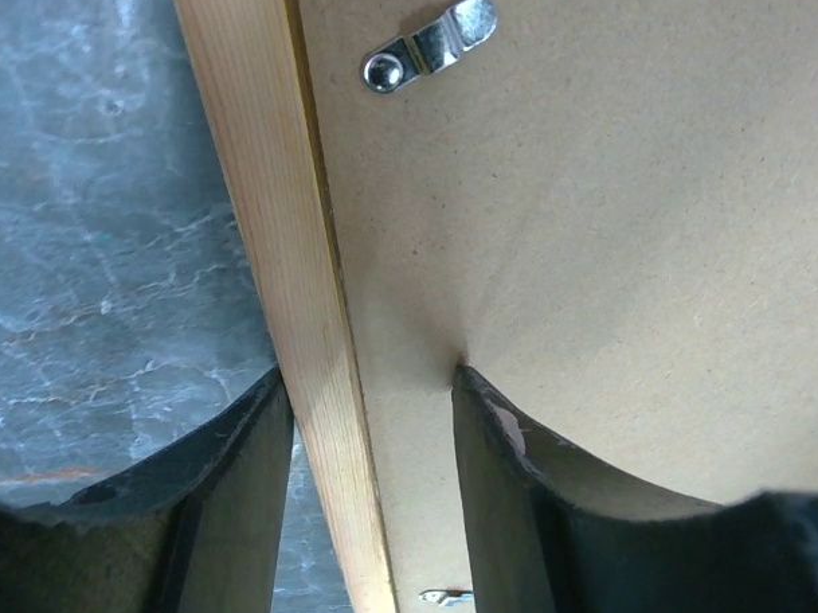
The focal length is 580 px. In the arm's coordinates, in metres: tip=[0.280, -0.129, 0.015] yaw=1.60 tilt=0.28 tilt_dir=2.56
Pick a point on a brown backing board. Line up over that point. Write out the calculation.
Brown backing board: pixel (637, 207)
Spot straight below the gripper: (368, 363)
Gap right in the image ≈ 0.062 m
Gap up in the image ≈ 0.043 m
Image right, in the arm's axes = (cos(yaw), sin(yaw)) = (cos(1.60), sin(1.60)) = (-0.029, 1.000)
Image up, in the arm's axes = (-sin(yaw), cos(yaw)) = (-1.000, -0.029)
Move = gap right × image right + gap up × image up = 0.062 × (-0.029, 1.000) + 0.043 × (-1.000, -0.029) = (-0.045, 0.061) m
Target = tip + move = (0.280, -0.129) + (-0.045, 0.061) = (0.235, -0.068) m
Length of the move = √((-0.045)² + 0.061²) = 0.076 m
Lined up before moving (within 0.02 m)? 0.076 ≥ 0.02, so no
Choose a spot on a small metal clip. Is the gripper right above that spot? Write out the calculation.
Small metal clip: pixel (415, 55)
Spot straight below the gripper: (368, 363)
Gap right in the image ≈ 0.009 m
Gap up in the image ≈ 0.078 m
Image right, in the arm's axes = (cos(yaw), sin(yaw)) = (cos(1.60), sin(1.60)) = (-0.029, 1.000)
Image up, in the arm's axes = (-sin(yaw), cos(yaw)) = (-1.000, -0.029)
Move = gap right × image right + gap up × image up = 0.009 × (-0.029, 1.000) + 0.078 × (-1.000, -0.029) = (-0.078, 0.007) m
Target = tip + move = (0.280, -0.129) + (-0.078, 0.007) = (0.202, -0.122) m
Length of the move = √((-0.078)² + 0.007²) = 0.078 m
Lined up (within 0.02 m)? 0.078 ≥ 0.02, so no
